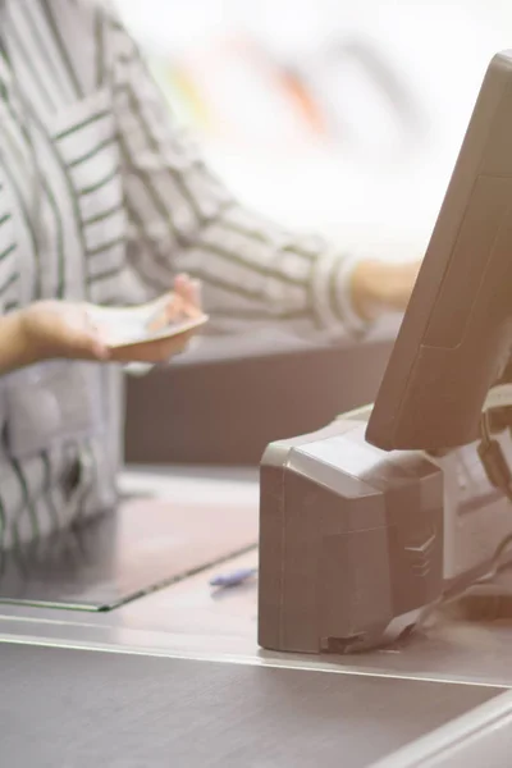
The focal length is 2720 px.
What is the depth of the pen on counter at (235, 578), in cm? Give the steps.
Edges: (209, 585), (256, 572)
Real size ≈ 3.9 cm
Apparent size = √((256 − 209)² + (585 − 572)²) = 49 px
Distance = focal length × real size ÷ apparent size = 2720 × 3.9 ÷ 49 = 216.5 cm
